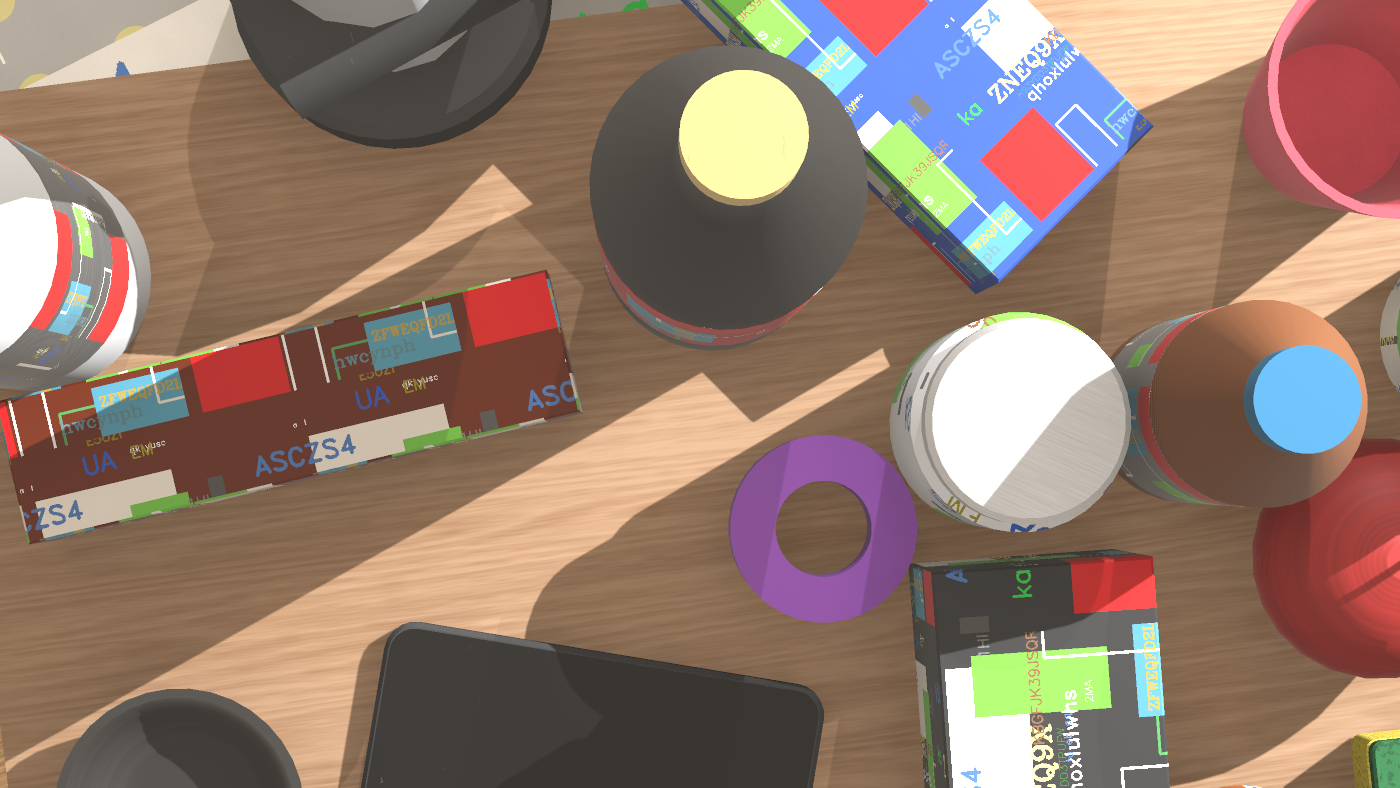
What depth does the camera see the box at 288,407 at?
903 millimeters
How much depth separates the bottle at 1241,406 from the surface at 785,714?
144 millimeters
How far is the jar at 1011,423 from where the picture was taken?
845 millimeters
